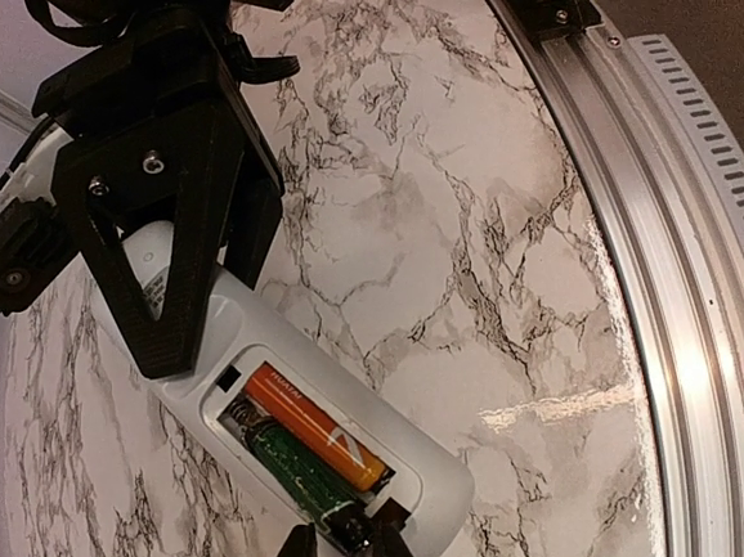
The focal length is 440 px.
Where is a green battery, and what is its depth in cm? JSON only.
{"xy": [322, 494], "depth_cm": 10.1}
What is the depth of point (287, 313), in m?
0.309
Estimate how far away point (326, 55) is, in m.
0.366
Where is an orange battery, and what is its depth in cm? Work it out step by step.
Position in the image: (268, 386)
Edge pixels: (252, 374), (381, 485)
Span in the image = √((381 − 252)² + (485 − 374)²) = 170 px
Real span ≈ 4.4 cm
Depth = focal length × real span / span in the image = 440 × 4.4 / 170 = 11.4 cm
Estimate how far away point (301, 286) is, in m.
0.310
